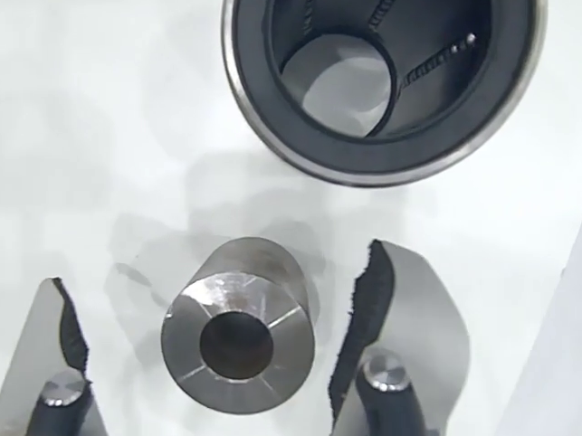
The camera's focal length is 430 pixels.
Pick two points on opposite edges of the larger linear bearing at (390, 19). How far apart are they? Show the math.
Actual size ≈ 4.9 cm
Edges: (223, 19), (543, 19)
Size in the image = 543 − 223 = 320 px
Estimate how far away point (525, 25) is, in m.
0.060
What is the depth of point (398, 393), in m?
0.082
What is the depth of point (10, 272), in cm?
16.2
